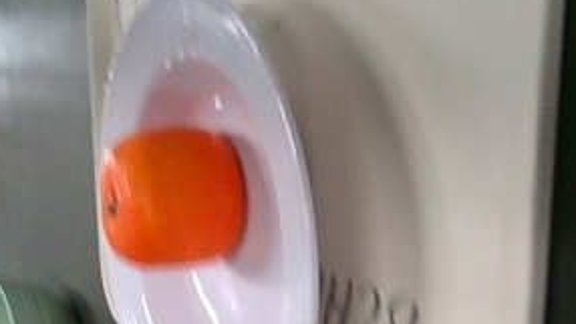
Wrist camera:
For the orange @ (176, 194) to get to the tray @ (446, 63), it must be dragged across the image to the right.
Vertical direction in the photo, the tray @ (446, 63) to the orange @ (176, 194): down.
